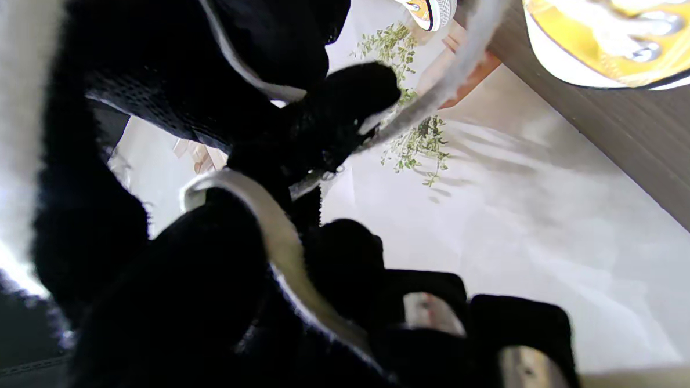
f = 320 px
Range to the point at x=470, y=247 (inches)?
17.3 in
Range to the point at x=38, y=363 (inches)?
61.6 in
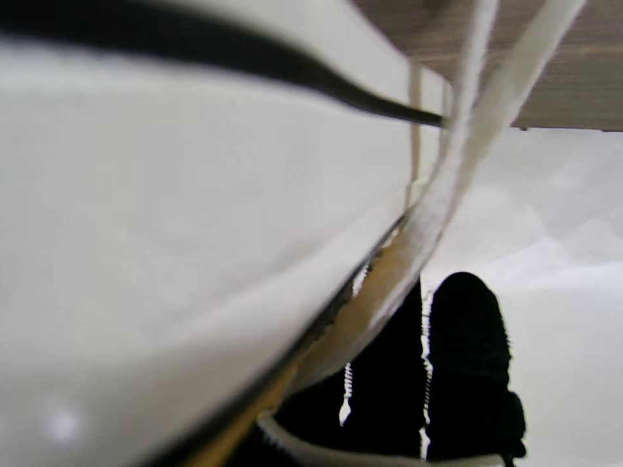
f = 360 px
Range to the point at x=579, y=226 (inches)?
10.1 in
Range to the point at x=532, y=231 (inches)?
10.5 in
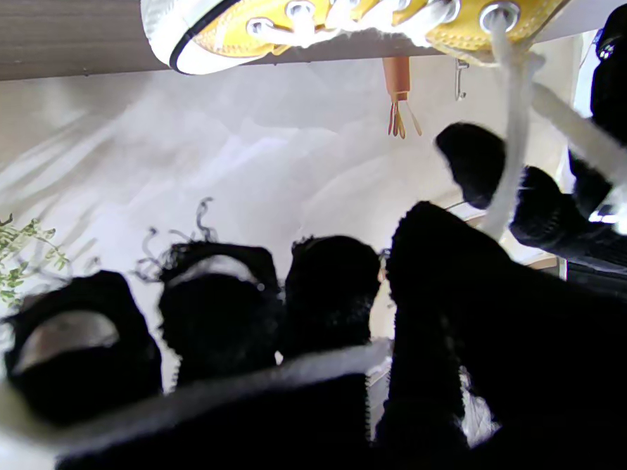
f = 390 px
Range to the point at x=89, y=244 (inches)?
15.2 in
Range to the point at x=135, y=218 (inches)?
16.2 in
